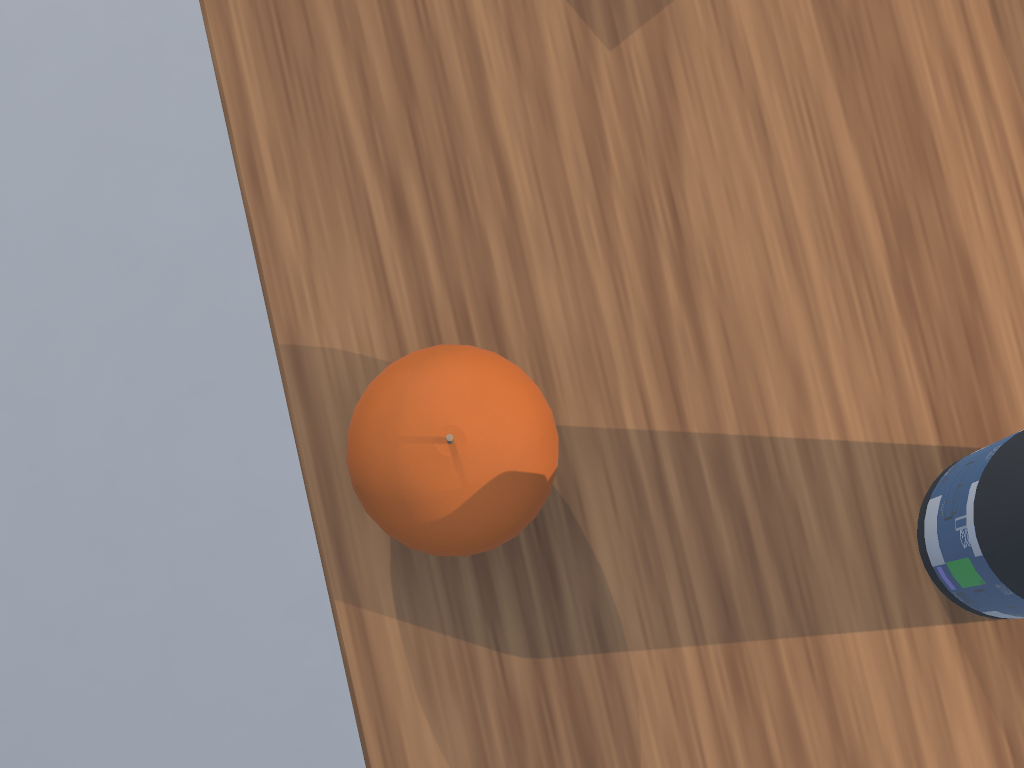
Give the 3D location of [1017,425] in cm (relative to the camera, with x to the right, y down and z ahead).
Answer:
(19.4, 1.6, 83.7)

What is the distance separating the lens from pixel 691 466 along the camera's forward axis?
0.83 m

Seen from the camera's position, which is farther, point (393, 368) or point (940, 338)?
point (940, 338)

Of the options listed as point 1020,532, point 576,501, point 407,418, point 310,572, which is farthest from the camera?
point 310,572

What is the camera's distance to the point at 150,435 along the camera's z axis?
5.838ft

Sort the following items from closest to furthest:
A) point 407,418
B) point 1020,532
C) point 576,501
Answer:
point 1020,532
point 407,418
point 576,501

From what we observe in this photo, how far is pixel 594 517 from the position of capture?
83.2 centimetres

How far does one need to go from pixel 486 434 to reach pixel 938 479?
181 mm

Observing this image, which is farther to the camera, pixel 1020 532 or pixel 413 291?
pixel 413 291

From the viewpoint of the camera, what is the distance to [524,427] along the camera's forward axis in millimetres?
773

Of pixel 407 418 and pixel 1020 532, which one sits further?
pixel 407 418

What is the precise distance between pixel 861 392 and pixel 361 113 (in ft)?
0.73

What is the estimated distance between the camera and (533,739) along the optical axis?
0.82 metres

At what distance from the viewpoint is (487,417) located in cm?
76.7

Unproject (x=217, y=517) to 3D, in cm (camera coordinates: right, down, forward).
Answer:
(-23.9, 10.8, 177.1)

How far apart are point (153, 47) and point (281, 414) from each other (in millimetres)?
327

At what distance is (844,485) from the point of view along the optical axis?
2.736 ft

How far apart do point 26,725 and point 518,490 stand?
107.8 cm

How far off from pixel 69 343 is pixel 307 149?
0.98m

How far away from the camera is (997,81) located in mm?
854

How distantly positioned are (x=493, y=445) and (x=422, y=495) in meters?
0.03

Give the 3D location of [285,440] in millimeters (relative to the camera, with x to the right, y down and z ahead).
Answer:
(-184, 46, 1779)

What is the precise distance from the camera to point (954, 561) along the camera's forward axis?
77.5 centimetres
